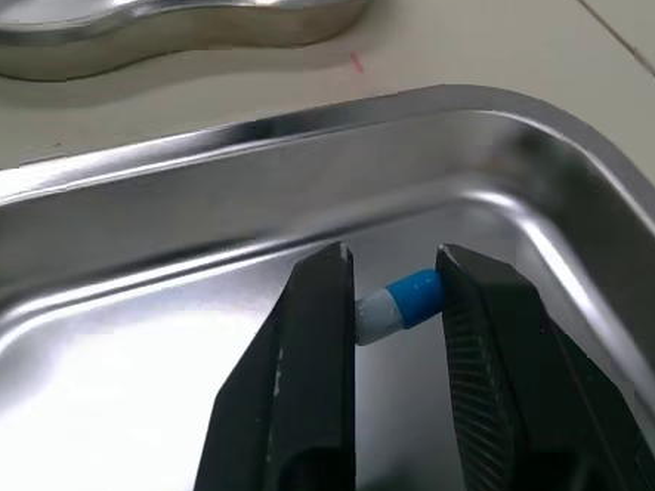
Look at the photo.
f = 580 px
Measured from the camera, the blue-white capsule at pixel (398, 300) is 10 cm away.
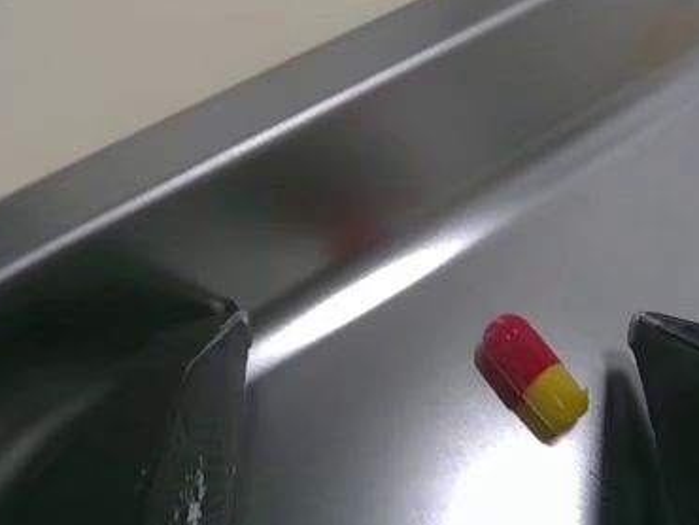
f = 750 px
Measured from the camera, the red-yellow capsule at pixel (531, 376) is 11 cm away.
